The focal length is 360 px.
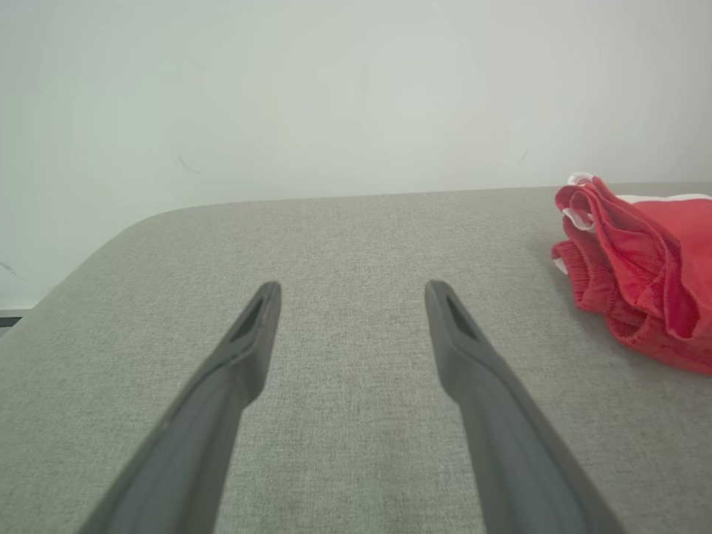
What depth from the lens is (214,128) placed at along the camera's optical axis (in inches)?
23.38

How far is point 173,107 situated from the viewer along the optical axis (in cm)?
57.7

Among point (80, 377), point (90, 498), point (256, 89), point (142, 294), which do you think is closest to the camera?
point (90, 498)

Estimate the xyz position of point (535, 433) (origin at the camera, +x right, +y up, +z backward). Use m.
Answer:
(0.031, -0.029, -0.060)

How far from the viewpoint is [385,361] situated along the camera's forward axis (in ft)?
0.746

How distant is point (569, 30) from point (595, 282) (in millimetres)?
492

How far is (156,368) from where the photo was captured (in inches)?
9.23

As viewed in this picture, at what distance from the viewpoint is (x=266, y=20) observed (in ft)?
1.716

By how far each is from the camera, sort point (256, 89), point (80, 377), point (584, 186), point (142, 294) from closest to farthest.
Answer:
point (80, 377), point (584, 186), point (142, 294), point (256, 89)

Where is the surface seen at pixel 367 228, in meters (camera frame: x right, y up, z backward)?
(0.013, 0.040, -0.376)

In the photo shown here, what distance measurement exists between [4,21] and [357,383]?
764 mm

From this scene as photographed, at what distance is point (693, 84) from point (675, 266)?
0.588 m

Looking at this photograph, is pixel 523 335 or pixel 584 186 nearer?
pixel 523 335

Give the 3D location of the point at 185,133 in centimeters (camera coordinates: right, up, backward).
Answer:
(-28.5, 22.6, -59.6)

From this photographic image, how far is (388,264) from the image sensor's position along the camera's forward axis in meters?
0.312

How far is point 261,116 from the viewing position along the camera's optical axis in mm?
586

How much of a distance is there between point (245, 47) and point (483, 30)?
1.162ft

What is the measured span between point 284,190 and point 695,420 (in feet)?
1.975

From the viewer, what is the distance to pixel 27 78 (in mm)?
549

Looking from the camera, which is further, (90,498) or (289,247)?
(289,247)

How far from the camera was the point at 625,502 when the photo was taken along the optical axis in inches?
6.31

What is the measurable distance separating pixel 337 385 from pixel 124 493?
172 mm
